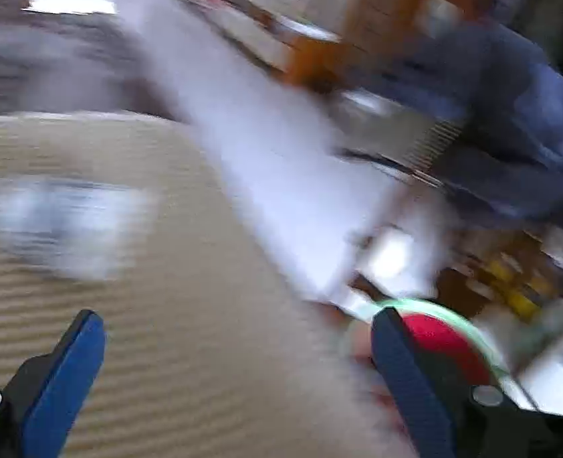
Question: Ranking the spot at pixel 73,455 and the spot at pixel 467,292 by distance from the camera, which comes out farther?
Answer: spot at pixel 467,292

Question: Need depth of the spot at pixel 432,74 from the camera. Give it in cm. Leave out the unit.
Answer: 56

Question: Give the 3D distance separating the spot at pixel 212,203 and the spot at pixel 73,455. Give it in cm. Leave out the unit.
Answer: 23

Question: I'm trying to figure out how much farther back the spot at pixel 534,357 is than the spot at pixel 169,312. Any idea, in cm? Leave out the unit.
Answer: 29

